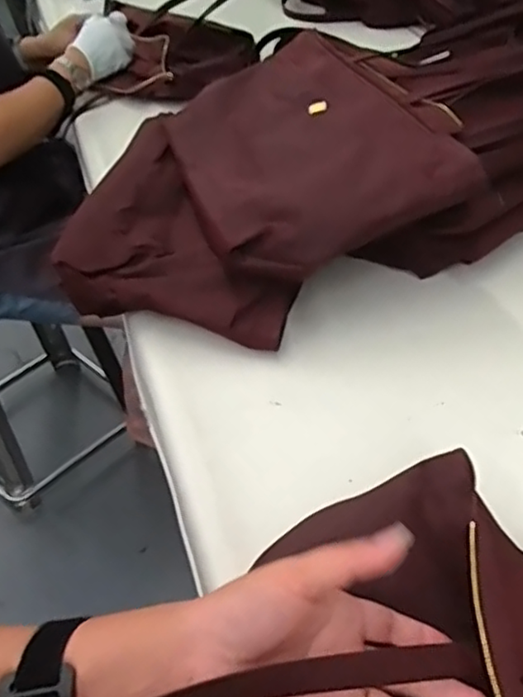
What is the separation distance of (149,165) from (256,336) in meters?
0.292

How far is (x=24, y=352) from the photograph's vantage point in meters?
1.660

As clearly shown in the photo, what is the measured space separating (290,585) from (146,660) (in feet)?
0.240

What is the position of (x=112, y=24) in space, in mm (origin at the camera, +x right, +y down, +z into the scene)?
(-241, -526, 1046)

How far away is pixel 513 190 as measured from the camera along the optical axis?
1.954 ft

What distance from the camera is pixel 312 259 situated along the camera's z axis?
1.762ft

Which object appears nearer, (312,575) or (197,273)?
(312,575)

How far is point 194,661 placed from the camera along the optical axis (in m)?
0.282

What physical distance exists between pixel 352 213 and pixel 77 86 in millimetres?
651

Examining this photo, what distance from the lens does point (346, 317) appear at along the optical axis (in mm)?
593

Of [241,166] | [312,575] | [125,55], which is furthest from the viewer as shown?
[125,55]

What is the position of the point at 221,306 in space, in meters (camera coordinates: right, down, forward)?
(-0.036, -0.037, 0.558)

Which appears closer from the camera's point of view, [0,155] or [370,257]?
[370,257]

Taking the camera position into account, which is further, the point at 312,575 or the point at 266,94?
the point at 266,94

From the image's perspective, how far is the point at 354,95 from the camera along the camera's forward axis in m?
0.662

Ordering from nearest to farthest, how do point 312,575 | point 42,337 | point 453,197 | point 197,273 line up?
1. point 312,575
2. point 453,197
3. point 197,273
4. point 42,337

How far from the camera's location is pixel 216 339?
0.560 meters

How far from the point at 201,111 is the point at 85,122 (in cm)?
29.7

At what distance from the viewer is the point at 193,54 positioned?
108.7cm

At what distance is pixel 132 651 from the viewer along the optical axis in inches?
11.34

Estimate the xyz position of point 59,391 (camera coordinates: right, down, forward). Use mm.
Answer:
(-499, 106, 1570)

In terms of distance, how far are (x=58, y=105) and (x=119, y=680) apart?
0.883m

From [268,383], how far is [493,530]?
0.724 feet
